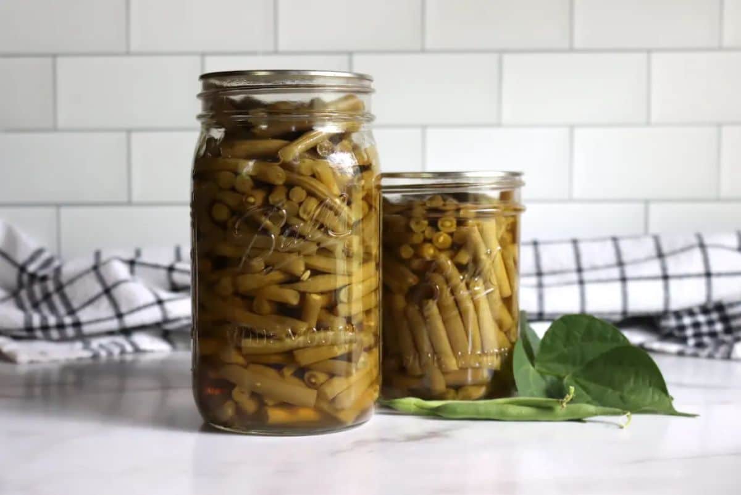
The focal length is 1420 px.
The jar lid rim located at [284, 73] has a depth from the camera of 27.3 inches.
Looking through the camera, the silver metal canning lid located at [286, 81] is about 27.4 inches away.
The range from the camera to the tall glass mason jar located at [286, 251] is 27.2 inches.
